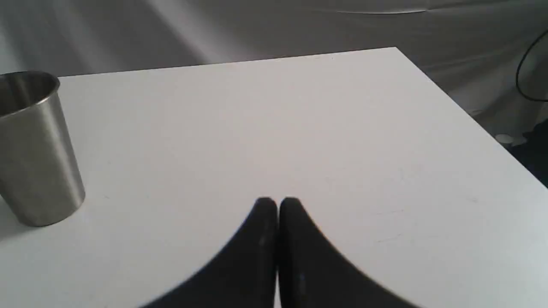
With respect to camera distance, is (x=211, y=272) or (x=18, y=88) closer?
(x=211, y=272)

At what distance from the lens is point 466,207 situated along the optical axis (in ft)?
1.244

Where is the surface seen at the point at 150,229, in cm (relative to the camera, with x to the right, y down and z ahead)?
(-11.4, 7.7, 34.8)

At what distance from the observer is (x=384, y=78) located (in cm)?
63.3

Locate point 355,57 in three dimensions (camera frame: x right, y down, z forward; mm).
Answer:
(148, -162, 711)

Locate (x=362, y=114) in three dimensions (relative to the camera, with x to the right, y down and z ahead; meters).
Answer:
(0.119, -0.042, 0.531)

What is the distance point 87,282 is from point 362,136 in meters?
0.337

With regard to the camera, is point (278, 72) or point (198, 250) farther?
point (278, 72)

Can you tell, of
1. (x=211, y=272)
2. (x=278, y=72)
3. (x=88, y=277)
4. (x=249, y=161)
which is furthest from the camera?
(x=278, y=72)

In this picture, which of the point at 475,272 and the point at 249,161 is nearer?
the point at 475,272

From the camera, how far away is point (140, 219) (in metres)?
0.359

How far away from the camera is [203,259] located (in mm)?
322

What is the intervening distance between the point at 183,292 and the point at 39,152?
12.56 inches

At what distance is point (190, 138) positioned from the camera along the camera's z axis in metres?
0.475

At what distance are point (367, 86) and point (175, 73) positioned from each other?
315mm

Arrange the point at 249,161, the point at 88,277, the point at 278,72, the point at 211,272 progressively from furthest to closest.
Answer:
1. the point at 278,72
2. the point at 249,161
3. the point at 88,277
4. the point at 211,272

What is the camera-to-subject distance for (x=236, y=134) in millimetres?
483

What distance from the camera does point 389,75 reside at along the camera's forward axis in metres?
0.643

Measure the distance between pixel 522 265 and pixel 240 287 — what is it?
337mm

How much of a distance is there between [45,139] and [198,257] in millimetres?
164

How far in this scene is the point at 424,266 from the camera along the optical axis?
31.9 centimetres

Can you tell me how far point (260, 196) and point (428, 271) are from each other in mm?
167

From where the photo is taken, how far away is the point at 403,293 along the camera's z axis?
0.298 metres
